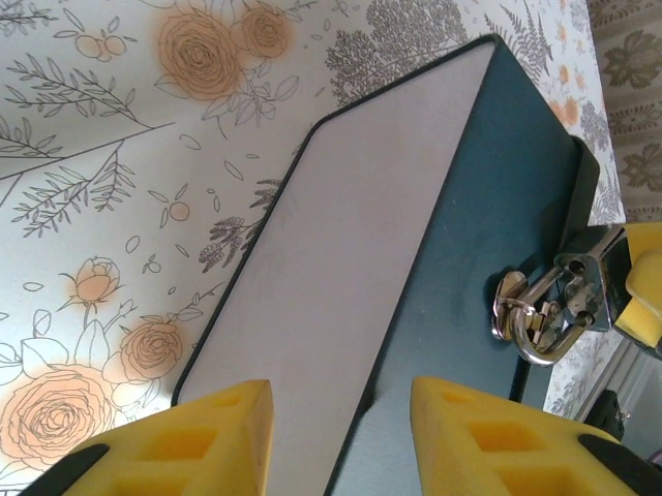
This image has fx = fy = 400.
deeper of the padlock seen at column 543, row 315 and point column 60, row 96: Point column 60, row 96
measured depth of point column 86, row 162: 6.6 in
relative depth point column 329, row 23 wrt point column 85, row 124: 3.0 in
point column 279, row 193 camera depth: 8.8 in
